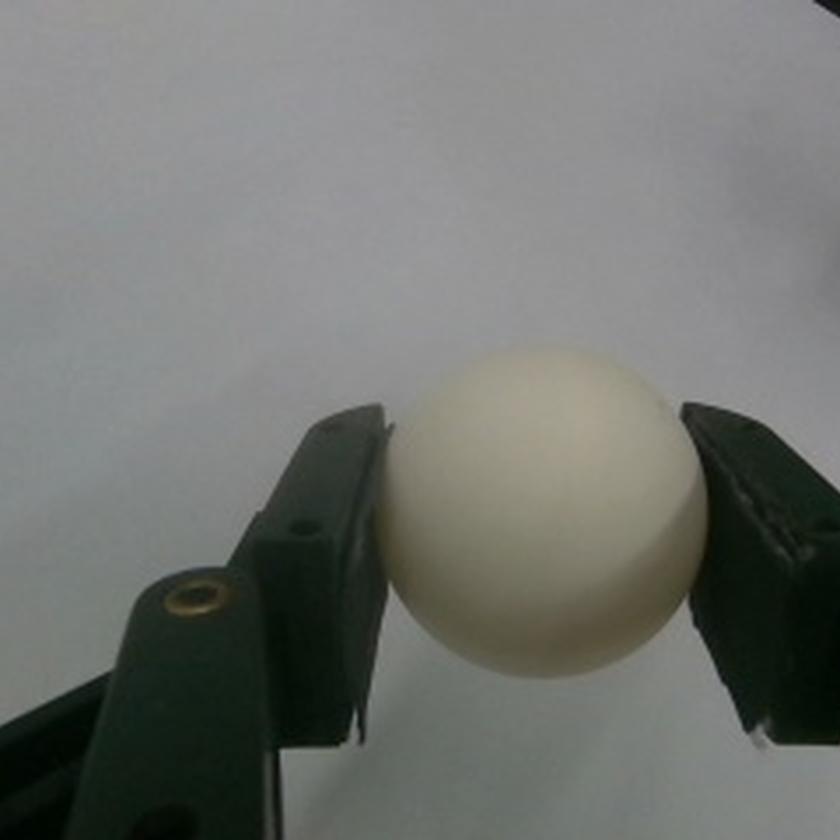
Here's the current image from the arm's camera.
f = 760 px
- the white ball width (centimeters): 3.4
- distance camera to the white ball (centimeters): 7.0
